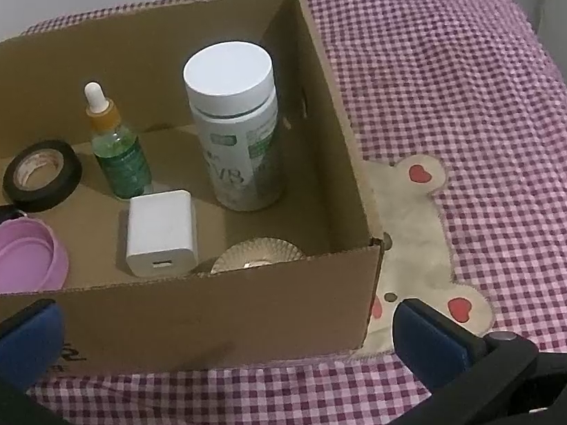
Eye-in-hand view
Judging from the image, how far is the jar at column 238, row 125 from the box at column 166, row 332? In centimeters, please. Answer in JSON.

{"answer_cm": 11.7}

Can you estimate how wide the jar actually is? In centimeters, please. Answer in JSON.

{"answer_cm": 4.7}

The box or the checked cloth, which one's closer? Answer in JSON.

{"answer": "box"}

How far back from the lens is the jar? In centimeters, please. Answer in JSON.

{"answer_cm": 28.4}

